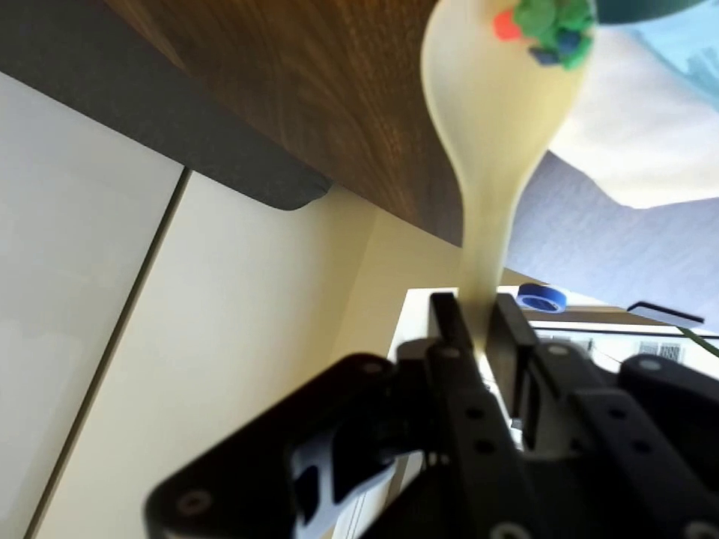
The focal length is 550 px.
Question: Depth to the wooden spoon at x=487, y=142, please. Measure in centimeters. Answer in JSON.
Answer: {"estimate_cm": 13.7}

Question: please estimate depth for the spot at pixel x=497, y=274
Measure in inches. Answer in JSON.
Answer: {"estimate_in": 6.1}

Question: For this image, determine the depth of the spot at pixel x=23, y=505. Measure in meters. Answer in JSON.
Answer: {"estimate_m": 1.319}

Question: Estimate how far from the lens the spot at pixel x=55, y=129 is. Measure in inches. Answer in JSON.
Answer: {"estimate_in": 53.7}

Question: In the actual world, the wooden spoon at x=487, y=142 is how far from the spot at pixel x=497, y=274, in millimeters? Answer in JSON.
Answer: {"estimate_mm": 38}

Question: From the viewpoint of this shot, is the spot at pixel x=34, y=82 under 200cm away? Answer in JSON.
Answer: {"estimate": true}

